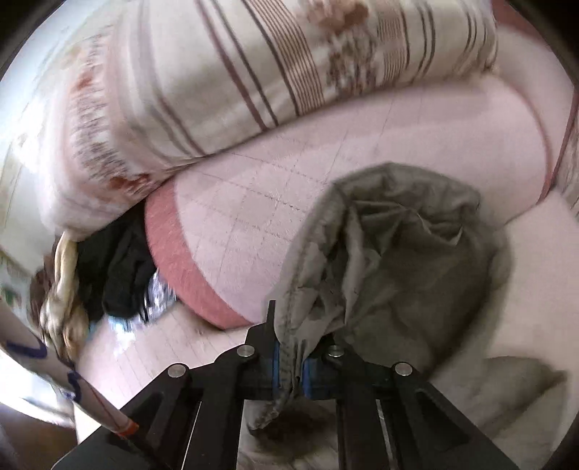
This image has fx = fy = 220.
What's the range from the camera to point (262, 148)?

22.1 centimetres

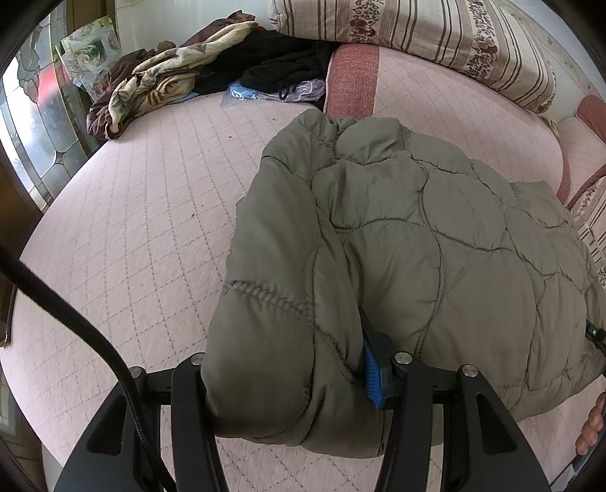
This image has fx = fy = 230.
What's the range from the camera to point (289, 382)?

7.5 centimetres

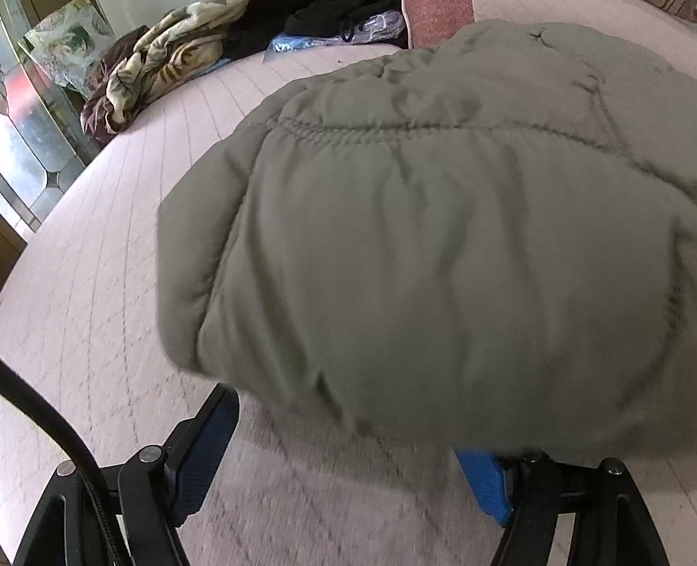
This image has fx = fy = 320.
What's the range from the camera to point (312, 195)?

6.9 centimetres

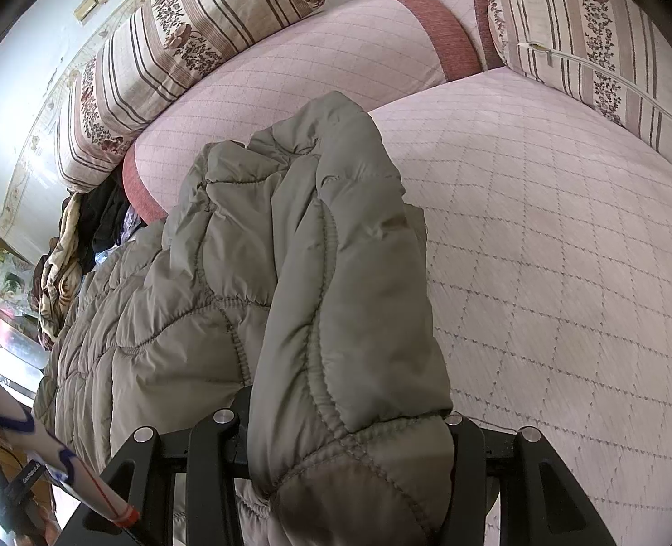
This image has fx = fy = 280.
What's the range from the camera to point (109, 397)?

12.2 centimetres

